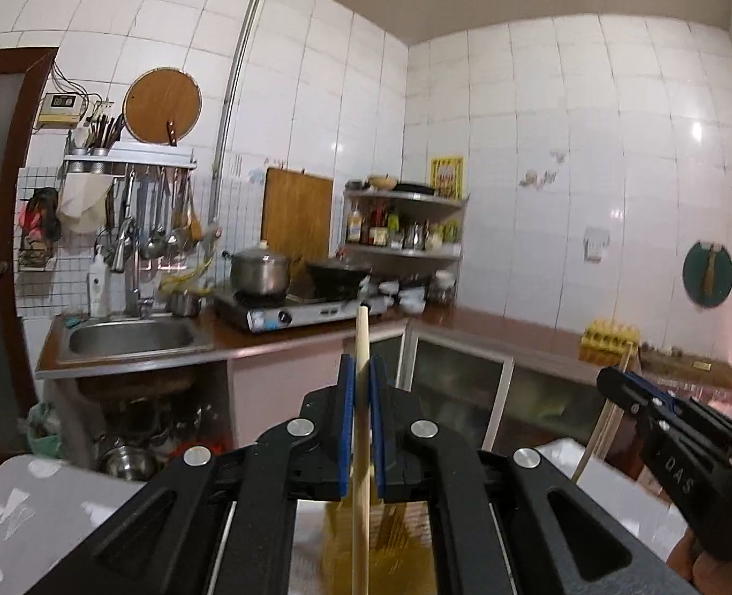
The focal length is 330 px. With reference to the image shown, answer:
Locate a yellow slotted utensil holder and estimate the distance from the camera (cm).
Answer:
(377, 564), 21.5 cm

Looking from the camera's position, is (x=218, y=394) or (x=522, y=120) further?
(x=522, y=120)

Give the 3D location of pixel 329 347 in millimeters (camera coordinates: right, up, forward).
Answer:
(-148, -206, 1339)

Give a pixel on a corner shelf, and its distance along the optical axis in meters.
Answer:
(404, 232), 1.966 meters

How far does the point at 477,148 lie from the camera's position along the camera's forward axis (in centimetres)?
186.6

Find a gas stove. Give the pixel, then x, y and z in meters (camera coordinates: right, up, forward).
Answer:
(297, 312), at (-0.253, -0.056, 1.210)

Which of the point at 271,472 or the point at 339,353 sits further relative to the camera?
the point at 339,353

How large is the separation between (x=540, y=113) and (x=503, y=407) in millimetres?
1636

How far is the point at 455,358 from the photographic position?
146.4 cm

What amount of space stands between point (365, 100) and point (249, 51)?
874 mm

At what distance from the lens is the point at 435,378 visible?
156.3cm

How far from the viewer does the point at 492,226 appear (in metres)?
1.854

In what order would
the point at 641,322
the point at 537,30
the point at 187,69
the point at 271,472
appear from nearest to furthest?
1. the point at 271,472
2. the point at 187,69
3. the point at 641,322
4. the point at 537,30

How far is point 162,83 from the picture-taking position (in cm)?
100.8

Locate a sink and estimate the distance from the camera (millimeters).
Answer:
(131, 339), 892 millimeters

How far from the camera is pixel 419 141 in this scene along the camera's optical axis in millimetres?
2159

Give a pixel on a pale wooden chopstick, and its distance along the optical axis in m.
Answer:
(360, 478), 0.100 m

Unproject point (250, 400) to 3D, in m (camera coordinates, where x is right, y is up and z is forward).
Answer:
(-0.404, -0.366, 1.077)

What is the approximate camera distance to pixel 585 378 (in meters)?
1.032

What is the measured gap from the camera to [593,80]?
1.253 meters

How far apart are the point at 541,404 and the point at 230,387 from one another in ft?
4.010

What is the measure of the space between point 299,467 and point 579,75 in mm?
2213
